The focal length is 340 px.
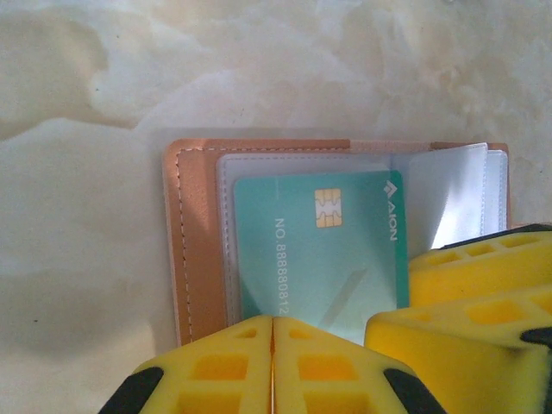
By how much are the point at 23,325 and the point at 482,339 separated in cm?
9.4

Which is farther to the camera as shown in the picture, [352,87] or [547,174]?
[547,174]

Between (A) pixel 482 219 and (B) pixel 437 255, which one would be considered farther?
(A) pixel 482 219

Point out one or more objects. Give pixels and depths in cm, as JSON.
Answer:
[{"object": "card holder", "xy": [194, 242], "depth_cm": 8.8}]

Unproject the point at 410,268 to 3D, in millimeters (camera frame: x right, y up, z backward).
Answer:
(47, -20, -113)

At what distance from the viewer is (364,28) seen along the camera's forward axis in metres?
0.124

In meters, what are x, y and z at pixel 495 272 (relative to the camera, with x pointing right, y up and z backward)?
(0.068, -0.019, -0.102)

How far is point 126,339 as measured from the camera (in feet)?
0.274

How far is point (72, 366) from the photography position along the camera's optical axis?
0.254 ft

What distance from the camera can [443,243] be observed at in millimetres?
132

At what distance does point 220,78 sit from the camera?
9.6 cm

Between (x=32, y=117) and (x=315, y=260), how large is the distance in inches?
3.03

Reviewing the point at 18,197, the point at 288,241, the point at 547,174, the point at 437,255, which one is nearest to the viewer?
the point at 18,197

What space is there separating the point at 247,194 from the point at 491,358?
6.3cm

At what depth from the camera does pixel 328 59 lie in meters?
0.115

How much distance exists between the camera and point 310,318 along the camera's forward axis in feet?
0.315

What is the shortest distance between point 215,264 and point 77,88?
5.4 centimetres

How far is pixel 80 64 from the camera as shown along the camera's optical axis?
0.260 feet
